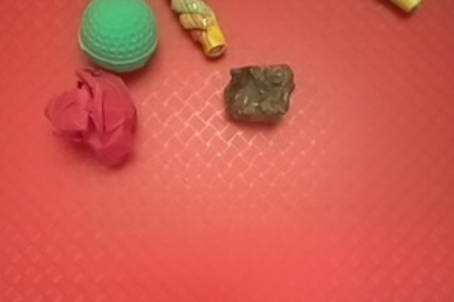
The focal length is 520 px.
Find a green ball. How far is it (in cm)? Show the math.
Pixel: (119, 32)
Edges: (80, 32), (157, 32)
Size in pixels = 157 - 80 = 77 px
True size ≈ 3.8 cm
Distance from the camera = focal length · true size / size in pixels = 520 · 3.8 / 77 = 25.7 cm
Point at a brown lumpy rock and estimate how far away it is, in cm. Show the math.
Pixel: (260, 91)
Edges: (224, 94), (291, 94)
Size in pixels = 291 - 224 = 67 px
True size ≈ 3.5 cm
Distance from the camera = focal length · true size / size in pixels = 520 · 3.5 / 67 = 27.2 cm
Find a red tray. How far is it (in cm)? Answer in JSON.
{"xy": [212, 266], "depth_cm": 27.6}
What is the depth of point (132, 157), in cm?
27.9
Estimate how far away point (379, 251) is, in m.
0.280
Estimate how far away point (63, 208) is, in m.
0.276
